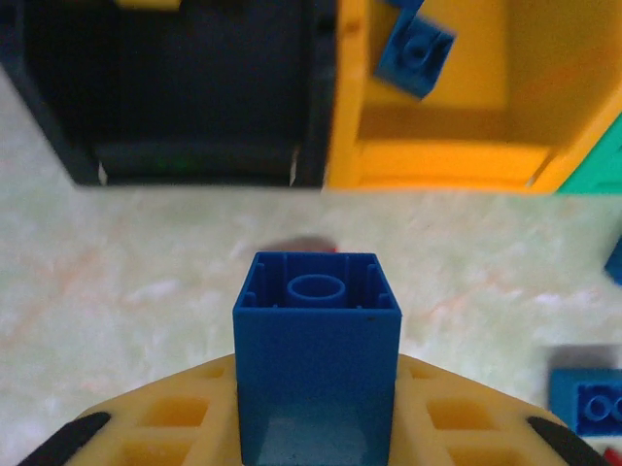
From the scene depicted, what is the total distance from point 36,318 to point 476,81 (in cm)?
28.5

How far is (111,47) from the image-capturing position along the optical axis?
19.6 centimetres

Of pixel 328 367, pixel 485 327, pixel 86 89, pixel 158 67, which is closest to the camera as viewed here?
pixel 328 367

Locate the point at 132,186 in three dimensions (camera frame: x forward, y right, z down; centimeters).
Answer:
(18.5, -8.7, -2.2)

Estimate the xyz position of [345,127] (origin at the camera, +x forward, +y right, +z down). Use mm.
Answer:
(160, 14, -44)

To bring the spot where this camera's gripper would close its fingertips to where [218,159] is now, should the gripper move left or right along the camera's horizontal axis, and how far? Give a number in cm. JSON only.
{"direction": "left", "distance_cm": 4.4}

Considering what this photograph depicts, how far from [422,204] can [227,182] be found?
113 millimetres

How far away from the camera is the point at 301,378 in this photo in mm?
70

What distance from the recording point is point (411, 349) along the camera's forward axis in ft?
0.743

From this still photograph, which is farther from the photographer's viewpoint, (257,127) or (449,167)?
(257,127)

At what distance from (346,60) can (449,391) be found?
0.383ft

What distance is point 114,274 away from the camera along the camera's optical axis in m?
0.213

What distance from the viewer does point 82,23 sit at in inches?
6.66

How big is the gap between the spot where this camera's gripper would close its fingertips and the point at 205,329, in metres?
0.140

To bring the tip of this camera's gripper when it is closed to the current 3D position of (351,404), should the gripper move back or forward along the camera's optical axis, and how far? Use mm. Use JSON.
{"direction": "back", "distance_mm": 23}

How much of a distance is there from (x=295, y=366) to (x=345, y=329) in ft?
0.038

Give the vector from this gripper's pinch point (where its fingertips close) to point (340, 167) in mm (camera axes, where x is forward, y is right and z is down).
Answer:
(82, 13, -60)

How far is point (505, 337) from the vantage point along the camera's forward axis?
0.230 m

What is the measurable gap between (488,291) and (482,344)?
3.2 cm

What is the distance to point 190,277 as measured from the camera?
0.216m

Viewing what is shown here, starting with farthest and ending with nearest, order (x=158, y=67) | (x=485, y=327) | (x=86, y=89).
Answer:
(x=485, y=327)
(x=158, y=67)
(x=86, y=89)

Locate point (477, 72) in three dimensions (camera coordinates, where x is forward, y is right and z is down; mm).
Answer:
(221, 97, -93)

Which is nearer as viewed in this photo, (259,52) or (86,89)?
(86,89)

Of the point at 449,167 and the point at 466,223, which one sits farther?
the point at 466,223

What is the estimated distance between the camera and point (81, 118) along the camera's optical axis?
0.168m

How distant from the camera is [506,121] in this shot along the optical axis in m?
0.221

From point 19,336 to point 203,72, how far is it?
17.9cm
